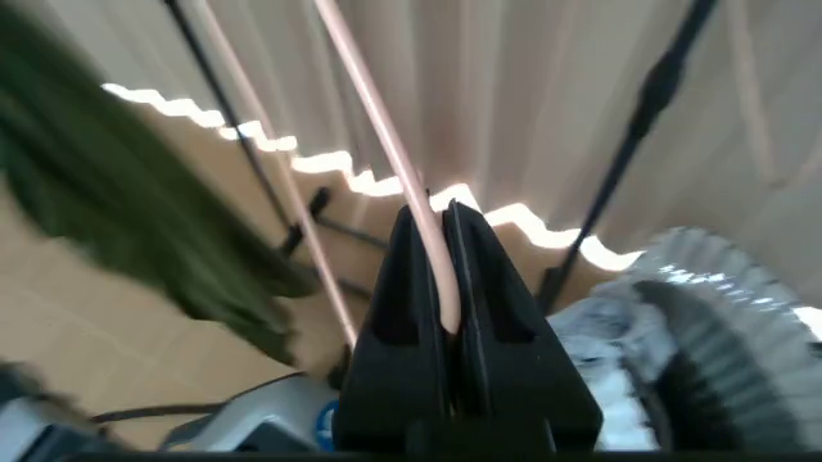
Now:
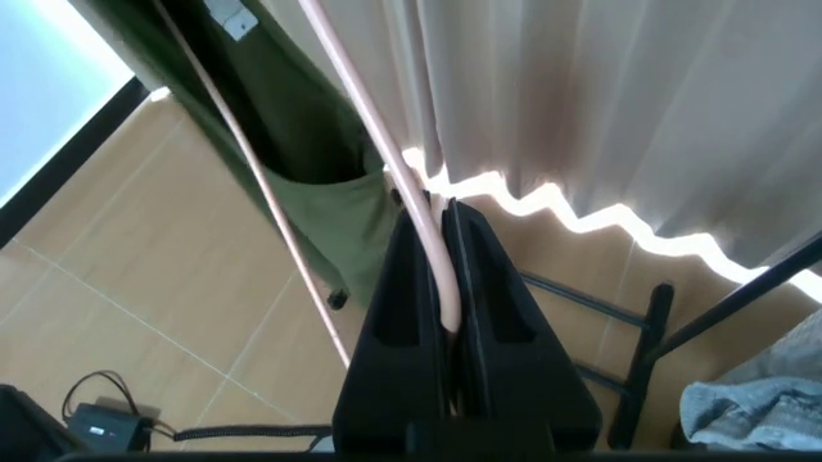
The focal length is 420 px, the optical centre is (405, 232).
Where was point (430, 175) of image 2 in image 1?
[355, 175]
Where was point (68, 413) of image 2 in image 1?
out of view
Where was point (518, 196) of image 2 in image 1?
[430, 194]
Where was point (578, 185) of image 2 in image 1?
[479, 185]
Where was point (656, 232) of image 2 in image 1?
[548, 227]
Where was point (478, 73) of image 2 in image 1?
[386, 80]
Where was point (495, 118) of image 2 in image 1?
[406, 122]
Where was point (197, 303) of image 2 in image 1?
[123, 292]
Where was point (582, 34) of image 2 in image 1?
[464, 49]
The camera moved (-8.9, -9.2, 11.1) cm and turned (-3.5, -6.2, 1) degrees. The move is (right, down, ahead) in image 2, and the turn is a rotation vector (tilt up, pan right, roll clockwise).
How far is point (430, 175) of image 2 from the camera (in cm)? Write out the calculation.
In image 1: (355, 175)
Lens distortion: small
With the camera's turn undone = (355, 175) rotated by (3.5, 6.2, -1) degrees = (399, 150)
Disparity in x = 399 - 430 = -31 px
Pixels from centre = 399 - 405 = -6 px
Depth = (focal length * move right - pixels from centre * move ahead) / disparity = (420 * (-8.9) - (-6) * 11.1) / (-31) = (-3738 - (-66.6)) / (-31) = -3671.4 / (-31) = 118.4 cm
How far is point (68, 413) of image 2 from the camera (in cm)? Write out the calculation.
In image 1: out of view, so can't triangulate
Depth by eye ~ 115.5 cm
